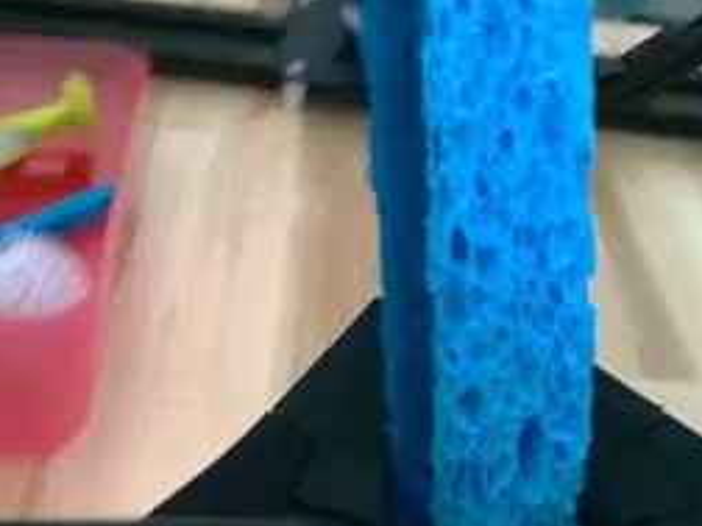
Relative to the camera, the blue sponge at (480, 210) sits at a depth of 0.06 metres.
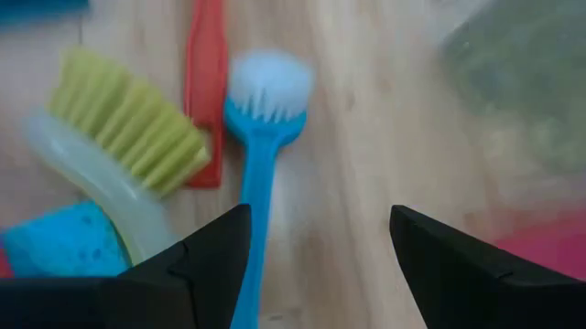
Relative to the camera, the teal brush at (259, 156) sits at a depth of 0.15 metres.
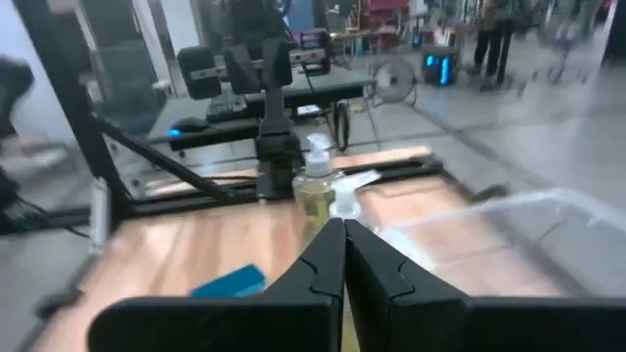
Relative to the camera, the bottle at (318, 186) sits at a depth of 0.35 metres.
